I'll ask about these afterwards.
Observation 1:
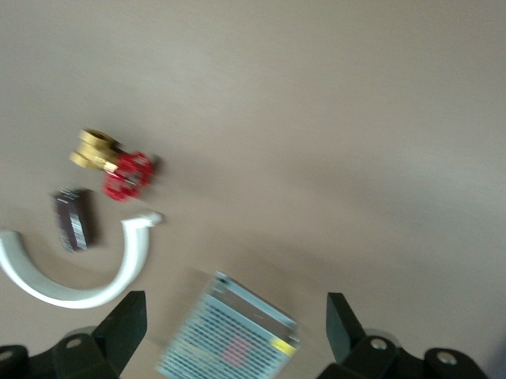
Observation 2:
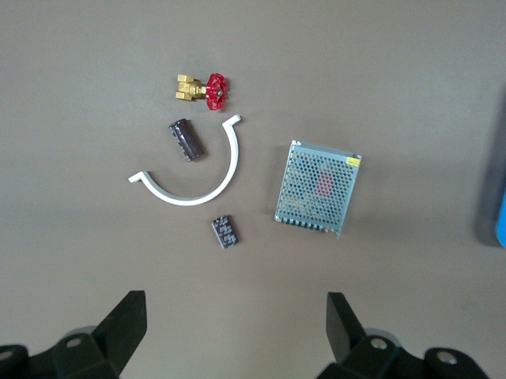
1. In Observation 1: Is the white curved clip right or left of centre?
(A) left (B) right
A
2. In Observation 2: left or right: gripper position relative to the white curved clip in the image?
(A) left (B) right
B
